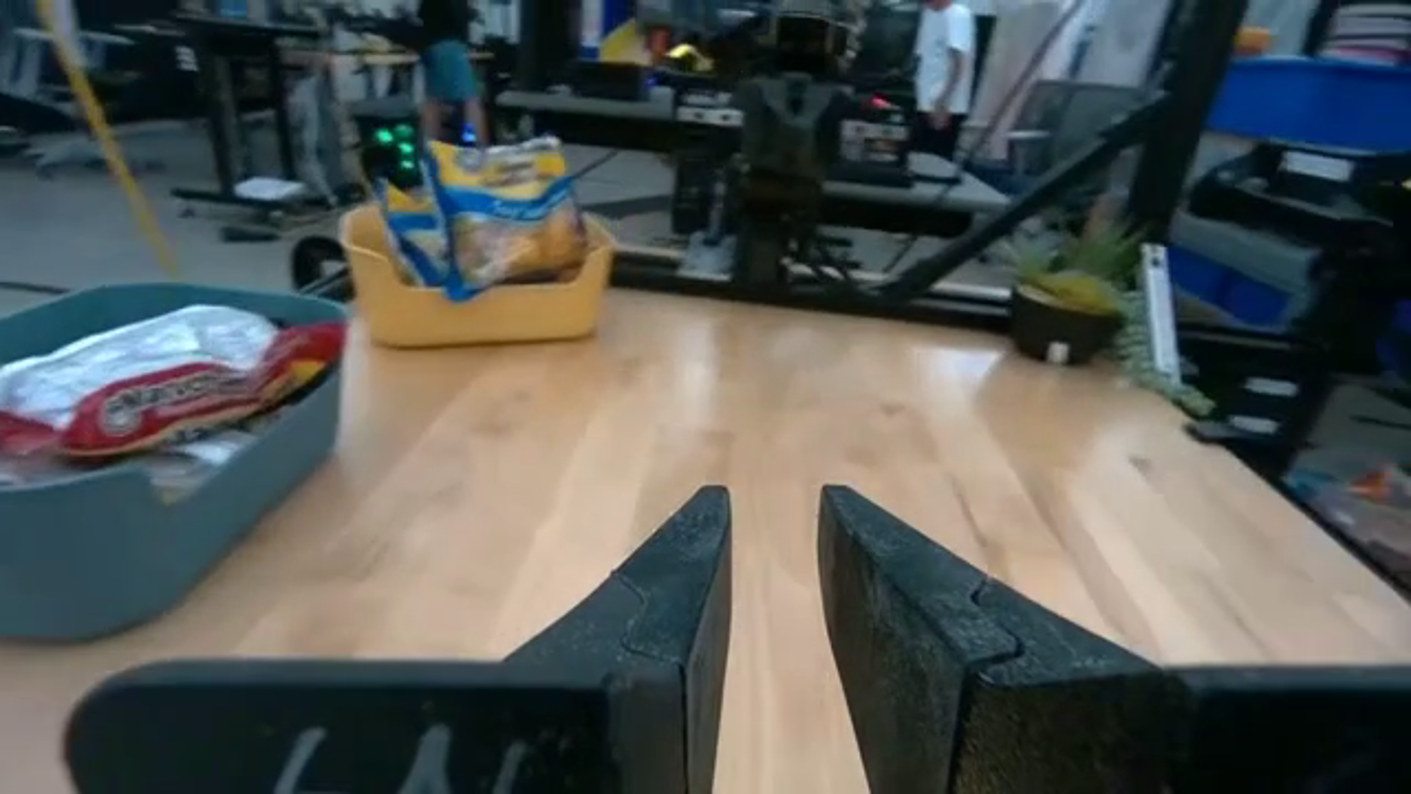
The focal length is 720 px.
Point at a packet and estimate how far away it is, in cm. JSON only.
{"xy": [501, 188], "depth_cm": 51.3}
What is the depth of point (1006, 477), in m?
0.460
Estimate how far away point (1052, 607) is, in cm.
34.7
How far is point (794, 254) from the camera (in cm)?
74.0
